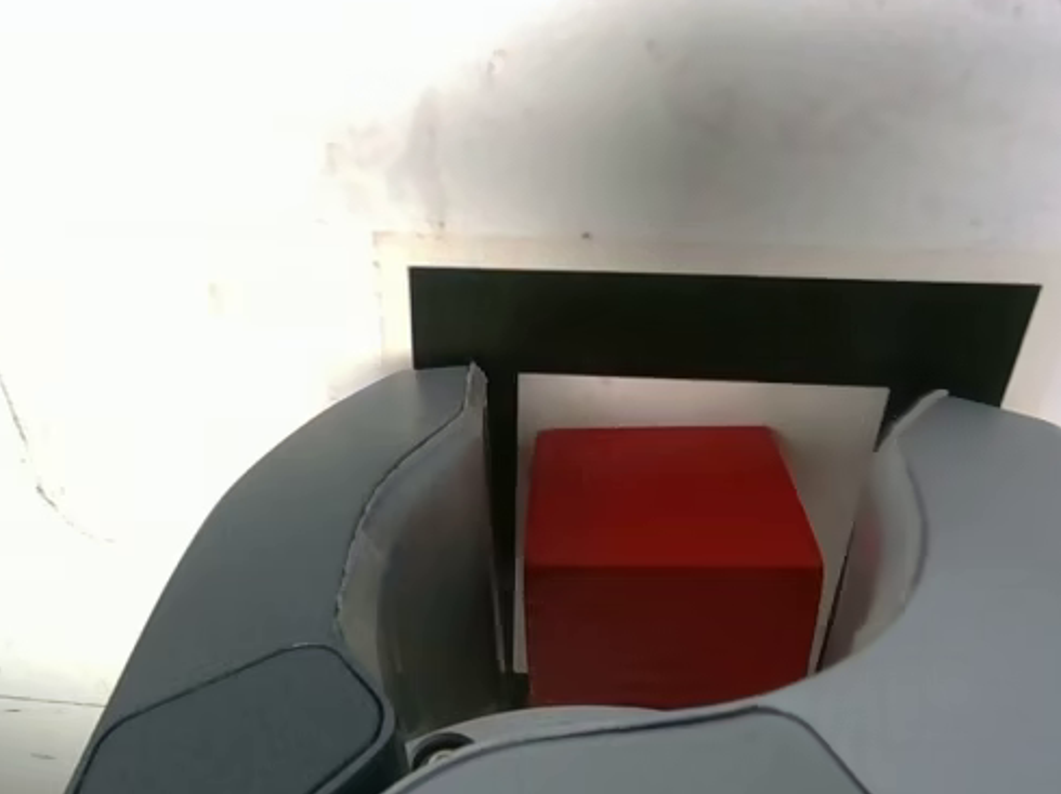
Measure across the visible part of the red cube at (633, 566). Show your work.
Real span ≈ 3.9 cm
Edges: (525, 566), (821, 566)
Span in the image = 821 - 525 = 296 px
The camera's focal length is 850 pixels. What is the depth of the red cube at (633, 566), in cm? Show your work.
Depth = focal length × real span / span in the image = 850 × 3.9 / 296 = 11.2 cm
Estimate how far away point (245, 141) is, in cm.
13.0
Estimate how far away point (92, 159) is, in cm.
13.4
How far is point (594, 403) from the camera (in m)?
0.146
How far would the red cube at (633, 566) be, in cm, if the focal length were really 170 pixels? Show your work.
Depth = focal length × real span / span in the image = 170 × 3.9 / 296 = 2.2 cm
